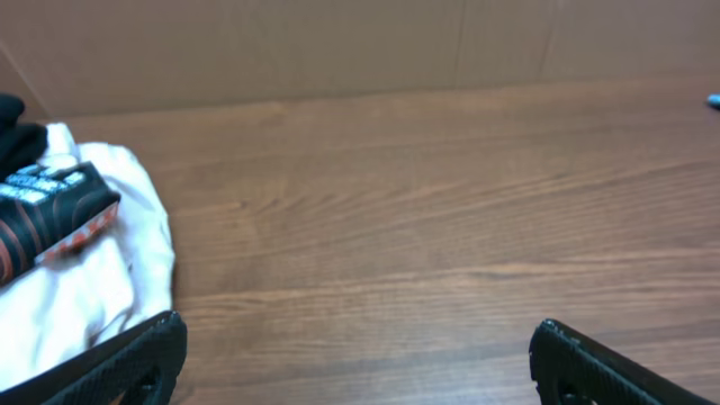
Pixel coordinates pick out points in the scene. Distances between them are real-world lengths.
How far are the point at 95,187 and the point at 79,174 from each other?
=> 1.8 centimetres.
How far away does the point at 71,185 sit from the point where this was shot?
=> 26.3 centimetres.
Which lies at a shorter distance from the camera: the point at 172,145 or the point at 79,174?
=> The point at 79,174.
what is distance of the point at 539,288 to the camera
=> 30.1 centimetres.
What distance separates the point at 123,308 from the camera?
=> 23.9 centimetres.
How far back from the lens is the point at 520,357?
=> 25.7 centimetres.
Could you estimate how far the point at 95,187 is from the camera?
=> 26.9 centimetres.
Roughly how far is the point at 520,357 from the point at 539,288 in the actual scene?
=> 6.8 centimetres.
